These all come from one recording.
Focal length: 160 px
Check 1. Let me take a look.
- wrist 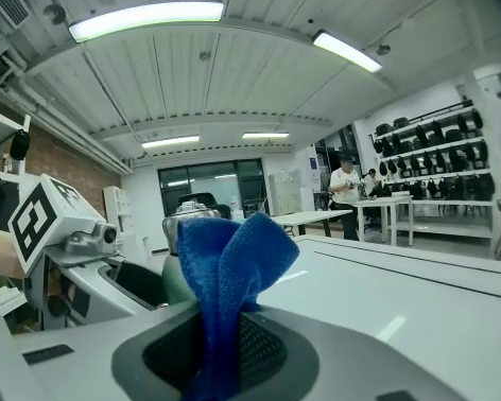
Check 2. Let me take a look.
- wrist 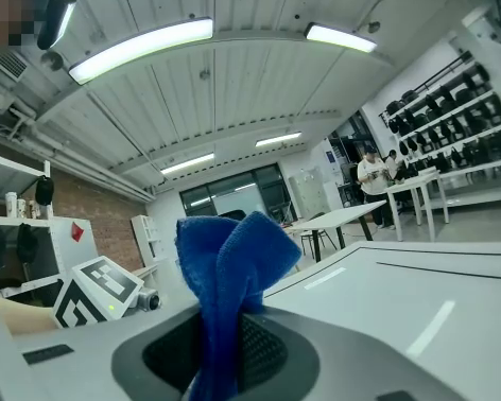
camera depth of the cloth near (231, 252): 0.09 m
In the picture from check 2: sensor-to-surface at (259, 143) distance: 3.59 m
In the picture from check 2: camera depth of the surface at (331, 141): 5.22 m
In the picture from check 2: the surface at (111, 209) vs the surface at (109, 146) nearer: the surface at (109, 146)
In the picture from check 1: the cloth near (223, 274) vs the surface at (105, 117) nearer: the cloth near (223, 274)
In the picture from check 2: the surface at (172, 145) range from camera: 2.87 m
